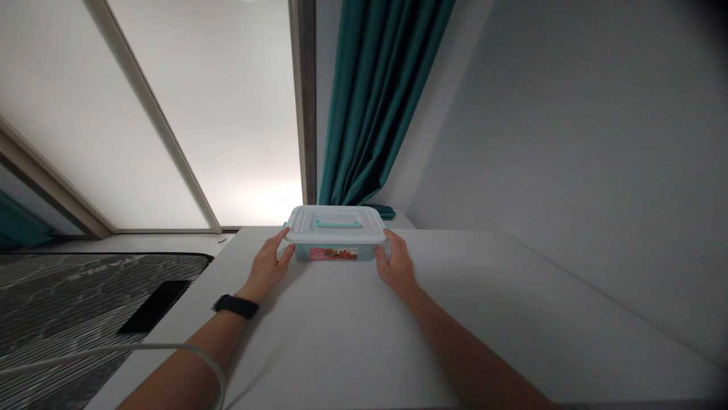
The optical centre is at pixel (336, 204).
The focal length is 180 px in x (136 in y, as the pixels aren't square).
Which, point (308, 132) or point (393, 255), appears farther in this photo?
point (308, 132)

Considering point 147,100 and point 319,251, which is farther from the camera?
point 147,100

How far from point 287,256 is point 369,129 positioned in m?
0.797

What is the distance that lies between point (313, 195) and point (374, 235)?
2.785ft

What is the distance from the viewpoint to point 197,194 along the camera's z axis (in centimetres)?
126.1

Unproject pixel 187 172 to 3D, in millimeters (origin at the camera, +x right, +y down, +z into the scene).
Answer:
(-940, -266, 1120)

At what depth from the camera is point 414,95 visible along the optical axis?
711 mm

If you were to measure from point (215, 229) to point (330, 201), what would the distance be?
45.09 inches

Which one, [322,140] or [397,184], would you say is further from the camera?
[397,184]

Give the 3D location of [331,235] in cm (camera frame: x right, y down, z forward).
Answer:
(-1.1, 9.1, 39.6)

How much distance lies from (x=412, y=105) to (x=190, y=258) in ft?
3.884

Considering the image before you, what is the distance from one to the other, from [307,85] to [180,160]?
0.908m

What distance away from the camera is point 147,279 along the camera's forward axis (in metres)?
0.584

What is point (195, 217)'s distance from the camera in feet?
4.558

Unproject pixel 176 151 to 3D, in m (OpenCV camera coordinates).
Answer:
(-0.913, -0.397, 1.011)

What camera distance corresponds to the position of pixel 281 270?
1.134 feet

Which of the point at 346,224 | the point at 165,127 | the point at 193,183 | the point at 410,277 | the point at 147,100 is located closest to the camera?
the point at 410,277

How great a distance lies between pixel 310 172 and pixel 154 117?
821 millimetres

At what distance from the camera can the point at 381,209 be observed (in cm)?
117.1

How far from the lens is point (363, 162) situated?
0.945 m

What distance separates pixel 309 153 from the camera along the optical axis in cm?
100.6

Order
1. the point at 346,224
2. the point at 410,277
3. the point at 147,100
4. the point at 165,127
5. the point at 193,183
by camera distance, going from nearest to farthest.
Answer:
the point at 410,277, the point at 346,224, the point at 147,100, the point at 165,127, the point at 193,183

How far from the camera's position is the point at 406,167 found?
115.0 cm
